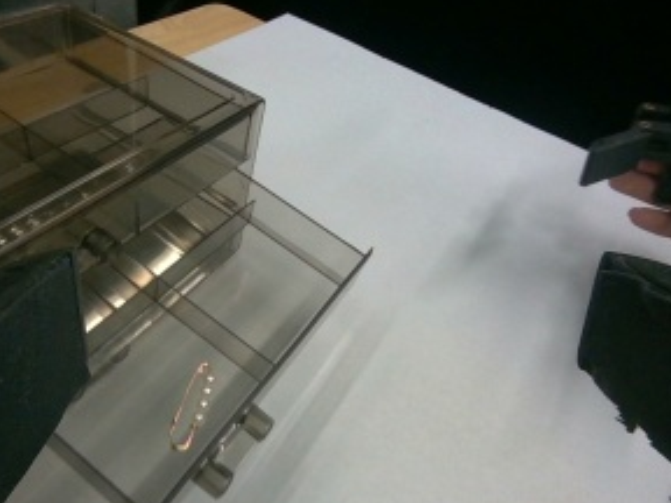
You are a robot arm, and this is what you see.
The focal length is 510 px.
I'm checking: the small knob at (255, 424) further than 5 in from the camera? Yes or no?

yes

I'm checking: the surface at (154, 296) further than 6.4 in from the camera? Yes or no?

yes

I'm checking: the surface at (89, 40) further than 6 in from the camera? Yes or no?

yes

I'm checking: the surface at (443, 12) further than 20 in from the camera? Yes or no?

yes

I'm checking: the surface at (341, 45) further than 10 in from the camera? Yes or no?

yes

